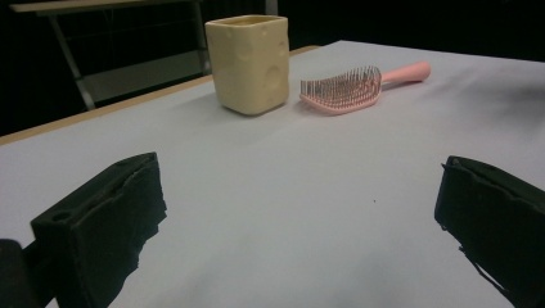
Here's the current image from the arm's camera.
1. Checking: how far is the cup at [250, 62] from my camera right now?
Roughly 327 millimetres from the viewpoint.
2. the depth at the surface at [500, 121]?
Maybe 323 millimetres.
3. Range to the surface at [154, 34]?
Around 1851 millimetres.
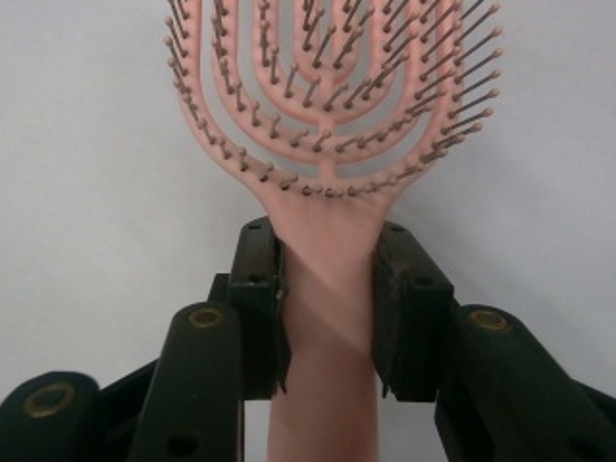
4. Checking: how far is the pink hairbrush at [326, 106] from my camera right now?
Roughly 79 millimetres from the viewpoint.
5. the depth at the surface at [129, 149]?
Maybe 175 millimetres.
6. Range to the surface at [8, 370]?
Around 155 millimetres.
